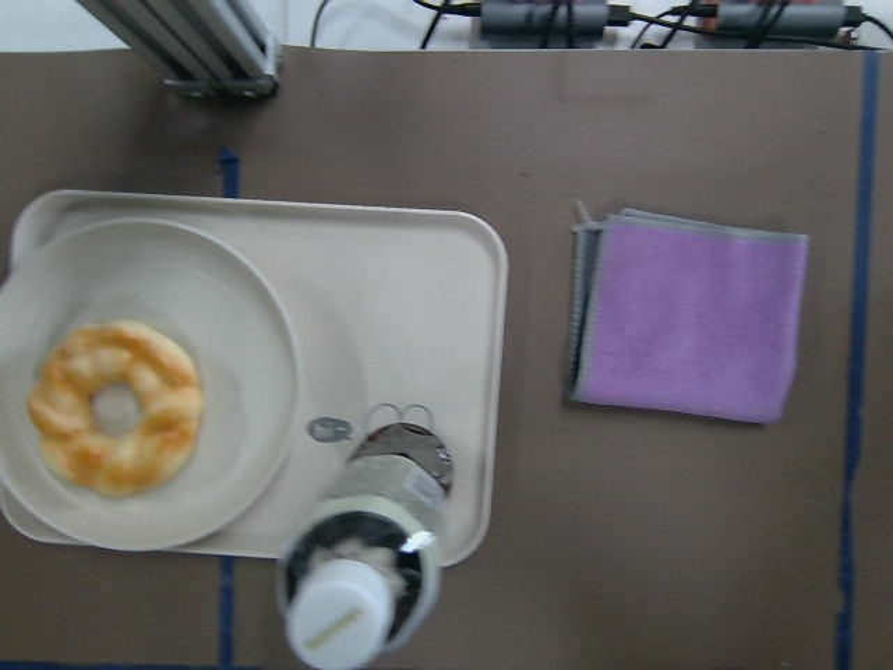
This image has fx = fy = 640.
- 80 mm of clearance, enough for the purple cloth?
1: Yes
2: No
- 2
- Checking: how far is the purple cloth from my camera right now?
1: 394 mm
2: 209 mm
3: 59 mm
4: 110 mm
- 1
